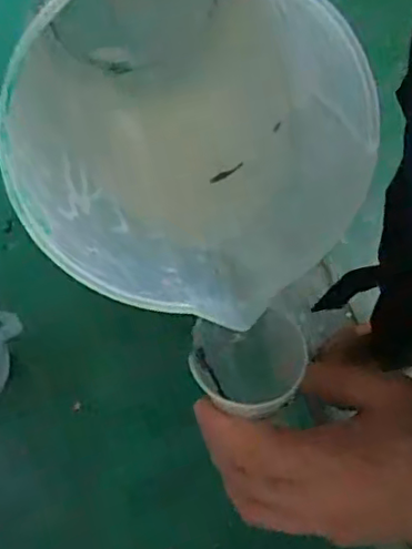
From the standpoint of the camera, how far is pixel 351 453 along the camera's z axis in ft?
0.928

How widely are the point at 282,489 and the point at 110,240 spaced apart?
0.137 metres

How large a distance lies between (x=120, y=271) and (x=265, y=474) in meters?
0.113

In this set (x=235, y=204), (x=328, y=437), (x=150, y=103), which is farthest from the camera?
(x=150, y=103)

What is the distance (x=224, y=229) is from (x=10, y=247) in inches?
14.20

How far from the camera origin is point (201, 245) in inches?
11.95

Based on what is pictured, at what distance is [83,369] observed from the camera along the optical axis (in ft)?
1.897

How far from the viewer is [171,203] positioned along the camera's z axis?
0.327 m

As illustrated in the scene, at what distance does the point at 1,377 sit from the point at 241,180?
12.85 inches

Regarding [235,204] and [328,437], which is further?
[235,204]

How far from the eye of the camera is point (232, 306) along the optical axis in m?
0.278

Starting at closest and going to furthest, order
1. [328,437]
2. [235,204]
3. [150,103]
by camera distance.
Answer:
[328,437]
[235,204]
[150,103]

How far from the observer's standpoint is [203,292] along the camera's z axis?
0.919 feet

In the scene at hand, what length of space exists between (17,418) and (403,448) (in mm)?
373

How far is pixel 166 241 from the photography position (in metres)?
0.305

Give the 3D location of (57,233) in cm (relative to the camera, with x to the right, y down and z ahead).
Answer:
(-5.3, -1.4, 25.4)

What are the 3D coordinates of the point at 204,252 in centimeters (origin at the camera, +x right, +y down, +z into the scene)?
(0.1, -0.9, 30.0)

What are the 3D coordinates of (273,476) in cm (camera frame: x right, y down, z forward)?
(3.2, 9.3, 29.5)

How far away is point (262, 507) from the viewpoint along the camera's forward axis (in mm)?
311

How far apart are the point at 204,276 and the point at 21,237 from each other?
1.227ft

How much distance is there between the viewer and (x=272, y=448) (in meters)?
0.289
